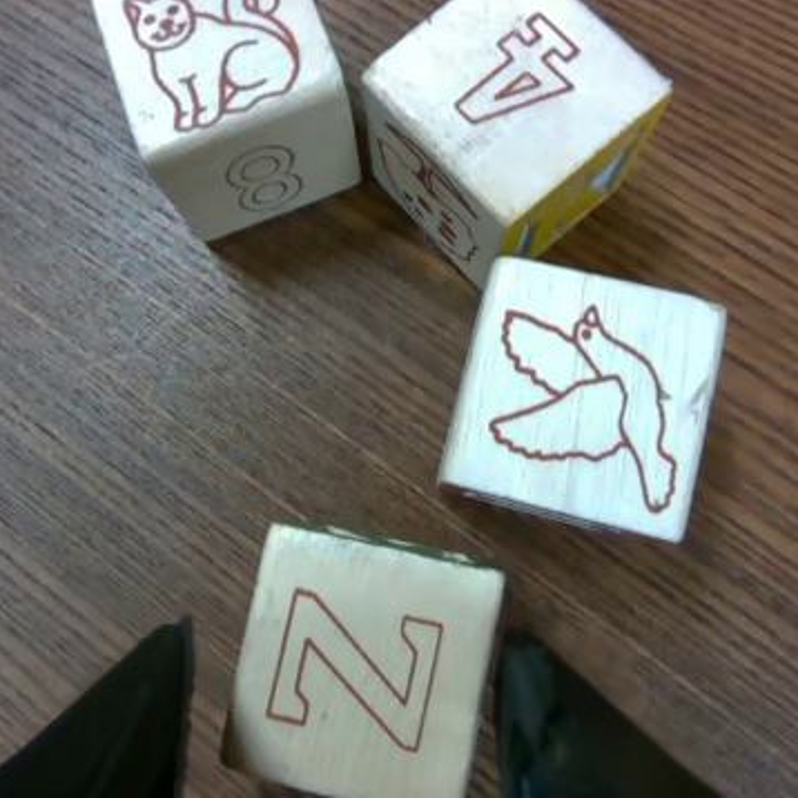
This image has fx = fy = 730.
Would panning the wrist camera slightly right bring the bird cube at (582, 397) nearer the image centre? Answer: yes
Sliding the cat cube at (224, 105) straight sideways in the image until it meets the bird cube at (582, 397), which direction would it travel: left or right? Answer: right
